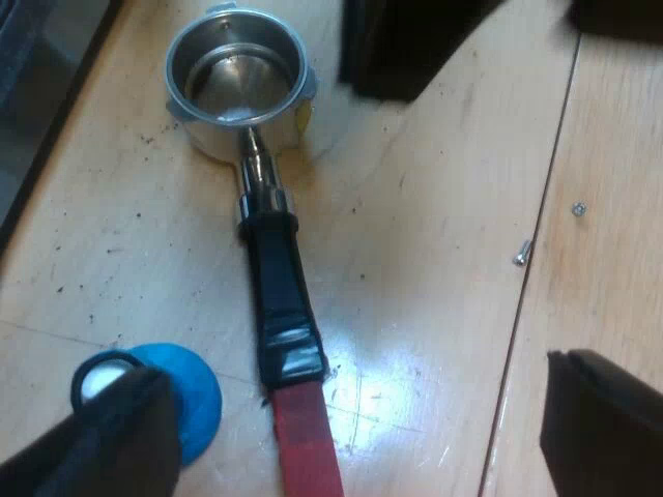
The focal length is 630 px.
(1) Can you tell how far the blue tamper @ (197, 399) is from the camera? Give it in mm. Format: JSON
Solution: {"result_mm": 240}
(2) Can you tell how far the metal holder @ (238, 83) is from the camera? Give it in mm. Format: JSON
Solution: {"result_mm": 285}
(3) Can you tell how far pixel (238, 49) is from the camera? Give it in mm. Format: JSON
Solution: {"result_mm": 281}
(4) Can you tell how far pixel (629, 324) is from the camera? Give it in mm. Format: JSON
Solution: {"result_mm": 278}
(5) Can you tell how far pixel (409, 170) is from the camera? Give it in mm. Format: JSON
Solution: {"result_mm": 295}
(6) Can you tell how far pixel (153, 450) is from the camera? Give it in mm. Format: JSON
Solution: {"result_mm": 107}
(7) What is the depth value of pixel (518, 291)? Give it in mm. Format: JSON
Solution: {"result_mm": 280}
